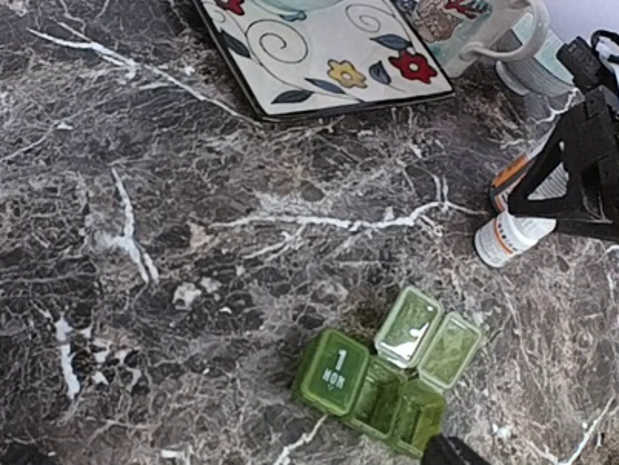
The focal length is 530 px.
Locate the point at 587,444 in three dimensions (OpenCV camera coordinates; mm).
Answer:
(218, 163, 351)

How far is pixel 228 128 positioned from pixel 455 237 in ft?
0.59

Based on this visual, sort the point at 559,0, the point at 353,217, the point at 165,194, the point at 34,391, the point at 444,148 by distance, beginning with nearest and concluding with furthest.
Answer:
1. the point at 34,391
2. the point at 165,194
3. the point at 353,217
4. the point at 444,148
5. the point at 559,0

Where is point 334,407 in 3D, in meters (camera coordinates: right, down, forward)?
(0.014, 0.085, 0.249)

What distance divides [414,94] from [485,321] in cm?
18.4

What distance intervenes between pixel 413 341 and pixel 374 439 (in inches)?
2.28

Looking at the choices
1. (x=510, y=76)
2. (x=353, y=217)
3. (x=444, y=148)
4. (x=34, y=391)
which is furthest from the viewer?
(x=510, y=76)

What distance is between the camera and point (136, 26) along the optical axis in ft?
1.11

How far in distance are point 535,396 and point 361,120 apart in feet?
0.79

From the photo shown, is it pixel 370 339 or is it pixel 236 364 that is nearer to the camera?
pixel 236 364

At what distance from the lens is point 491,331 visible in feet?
1.17

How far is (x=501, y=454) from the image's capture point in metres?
0.31

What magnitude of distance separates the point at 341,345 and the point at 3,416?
166mm

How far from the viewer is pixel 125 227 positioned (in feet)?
0.88

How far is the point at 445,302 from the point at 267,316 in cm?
13.0

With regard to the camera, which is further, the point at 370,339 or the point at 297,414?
the point at 370,339

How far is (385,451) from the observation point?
27.7 cm

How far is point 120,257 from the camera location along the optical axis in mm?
259

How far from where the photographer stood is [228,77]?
1.156 feet

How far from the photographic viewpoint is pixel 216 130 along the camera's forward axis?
0.33m

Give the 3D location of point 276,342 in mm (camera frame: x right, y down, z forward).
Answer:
(-17, 59, 279)

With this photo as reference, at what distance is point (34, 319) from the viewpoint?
224 mm

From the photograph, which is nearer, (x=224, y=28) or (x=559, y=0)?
(x=224, y=28)
